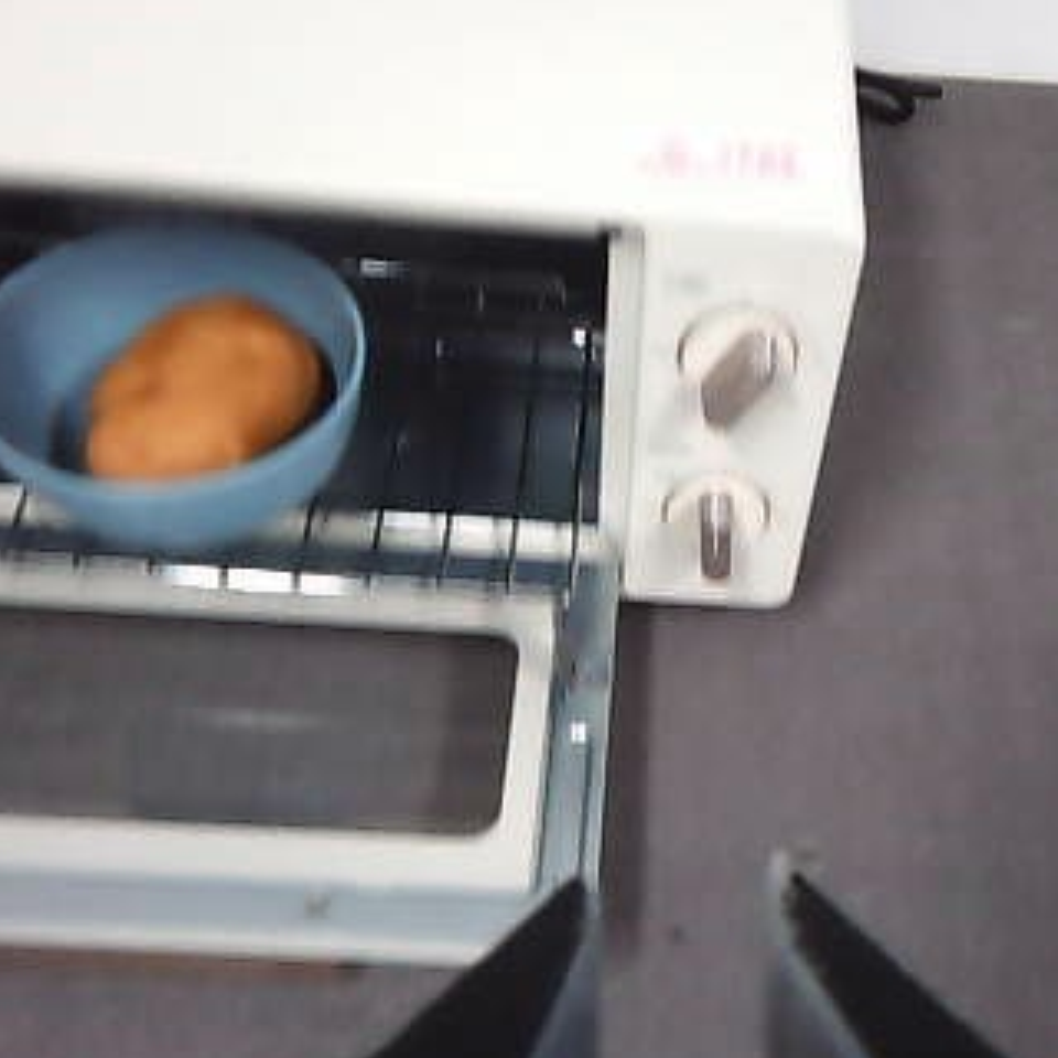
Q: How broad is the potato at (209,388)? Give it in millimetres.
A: 74 millimetres
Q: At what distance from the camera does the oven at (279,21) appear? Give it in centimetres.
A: 45.2 centimetres
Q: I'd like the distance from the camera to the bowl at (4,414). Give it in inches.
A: 18.9 inches
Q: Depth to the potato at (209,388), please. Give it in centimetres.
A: 46.5 centimetres
